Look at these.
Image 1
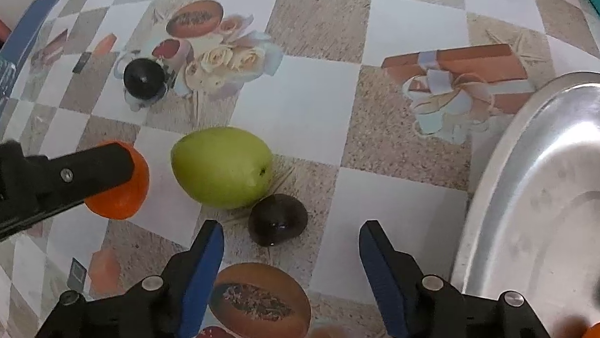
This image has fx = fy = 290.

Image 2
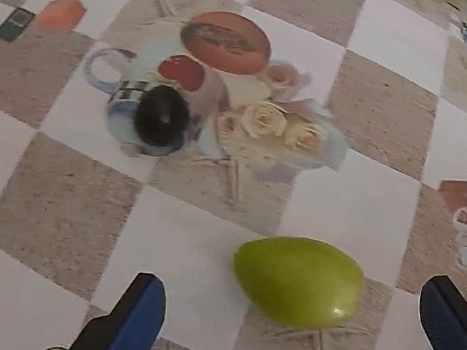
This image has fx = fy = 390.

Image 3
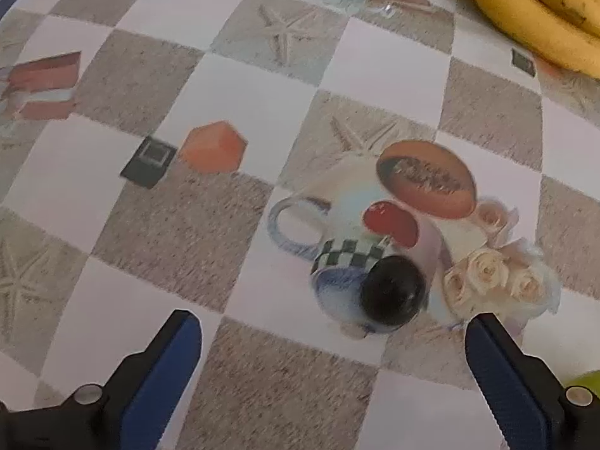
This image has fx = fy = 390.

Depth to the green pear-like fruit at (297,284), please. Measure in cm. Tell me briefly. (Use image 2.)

Its depth is about 14.4 cm.

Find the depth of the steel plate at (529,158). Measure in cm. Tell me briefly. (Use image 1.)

Roughly 10.9 cm.

